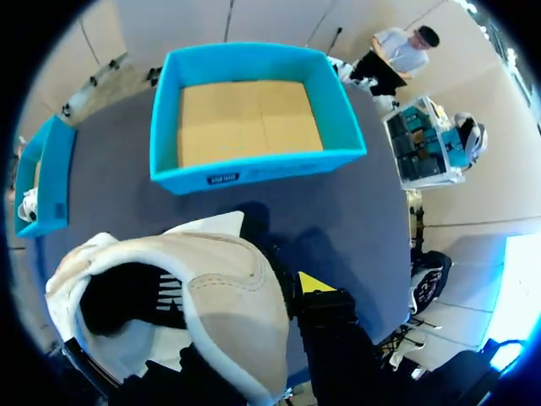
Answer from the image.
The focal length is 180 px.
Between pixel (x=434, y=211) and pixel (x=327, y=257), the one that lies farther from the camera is pixel (x=434, y=211).
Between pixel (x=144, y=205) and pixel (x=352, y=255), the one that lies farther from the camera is pixel (x=352, y=255).
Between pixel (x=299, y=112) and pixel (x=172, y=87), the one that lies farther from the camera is pixel (x=299, y=112).
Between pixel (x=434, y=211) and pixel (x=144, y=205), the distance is two hundred twenty-eight centimetres.
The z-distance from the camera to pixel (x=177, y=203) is thirty-three centimetres.
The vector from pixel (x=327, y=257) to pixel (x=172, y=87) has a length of fifty-four centimetres.
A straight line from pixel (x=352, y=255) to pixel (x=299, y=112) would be forty-one centimetres long.
